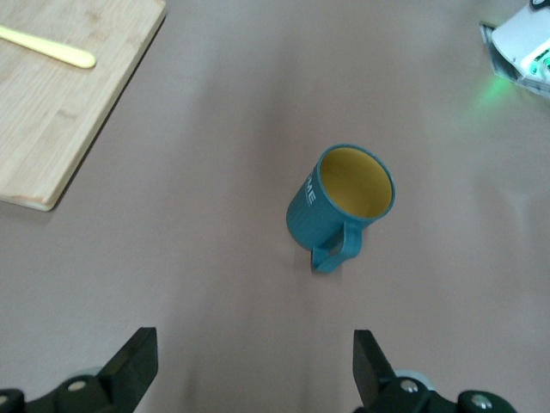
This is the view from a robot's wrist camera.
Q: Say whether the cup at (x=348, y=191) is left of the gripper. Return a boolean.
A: False
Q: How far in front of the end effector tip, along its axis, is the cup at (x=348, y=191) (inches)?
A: 8 in
